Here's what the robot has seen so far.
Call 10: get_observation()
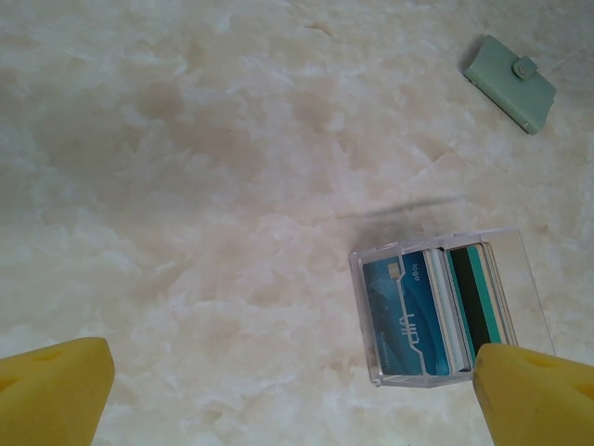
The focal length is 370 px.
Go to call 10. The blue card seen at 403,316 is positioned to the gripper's right.
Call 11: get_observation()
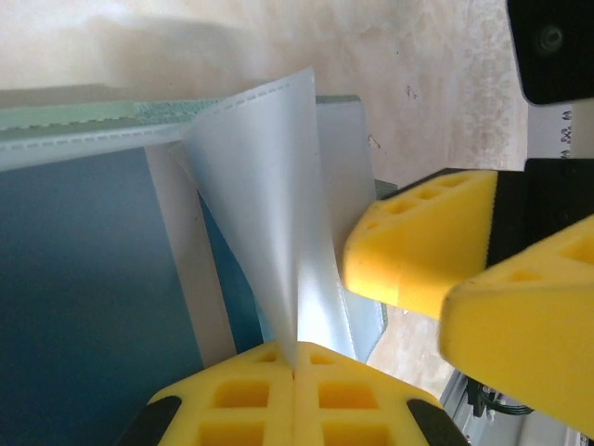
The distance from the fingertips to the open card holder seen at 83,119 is 7.2 cm.
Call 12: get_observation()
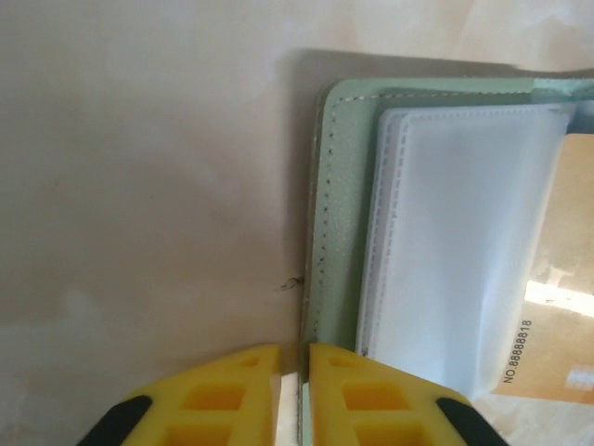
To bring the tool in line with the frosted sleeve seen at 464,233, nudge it right.
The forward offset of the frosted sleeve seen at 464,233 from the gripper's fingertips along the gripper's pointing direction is 1.0 cm.
